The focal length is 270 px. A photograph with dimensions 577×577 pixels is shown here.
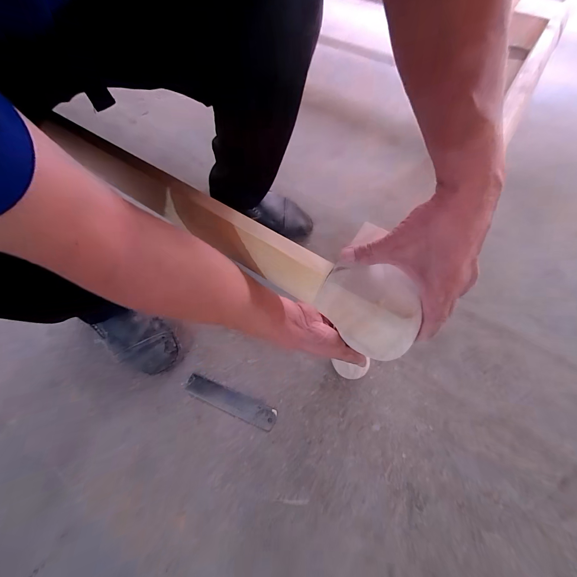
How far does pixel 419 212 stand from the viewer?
25.0 cm

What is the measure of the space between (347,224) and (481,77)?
0.461 meters

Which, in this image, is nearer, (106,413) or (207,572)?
(207,572)

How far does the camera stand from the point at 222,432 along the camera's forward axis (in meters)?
0.489

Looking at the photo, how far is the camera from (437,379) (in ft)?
1.719

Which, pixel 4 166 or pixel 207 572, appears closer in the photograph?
pixel 4 166

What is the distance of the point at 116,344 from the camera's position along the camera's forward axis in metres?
0.516

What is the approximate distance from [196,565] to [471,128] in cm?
67.3

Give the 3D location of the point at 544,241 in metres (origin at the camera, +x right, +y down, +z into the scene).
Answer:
(0.618, -0.114, 0.647)

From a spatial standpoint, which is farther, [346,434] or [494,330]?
[494,330]

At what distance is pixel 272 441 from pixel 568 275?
74.9 centimetres

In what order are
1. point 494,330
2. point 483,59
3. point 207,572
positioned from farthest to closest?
1. point 494,330
2. point 207,572
3. point 483,59

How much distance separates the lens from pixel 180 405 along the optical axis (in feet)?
1.662

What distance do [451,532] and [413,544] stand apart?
0.067 metres

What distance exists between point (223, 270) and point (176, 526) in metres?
0.461

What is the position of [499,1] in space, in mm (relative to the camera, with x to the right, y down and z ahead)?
(150, -205, 191)

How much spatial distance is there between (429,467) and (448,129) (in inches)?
20.46

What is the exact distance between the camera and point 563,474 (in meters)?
0.464

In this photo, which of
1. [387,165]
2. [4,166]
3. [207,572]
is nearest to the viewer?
[4,166]

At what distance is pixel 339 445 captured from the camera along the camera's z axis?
1.577 ft

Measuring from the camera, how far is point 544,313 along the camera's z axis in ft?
1.899

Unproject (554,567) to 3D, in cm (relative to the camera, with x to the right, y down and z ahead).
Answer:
(42.0, 44.1, 42.4)

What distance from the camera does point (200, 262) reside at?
27.1cm
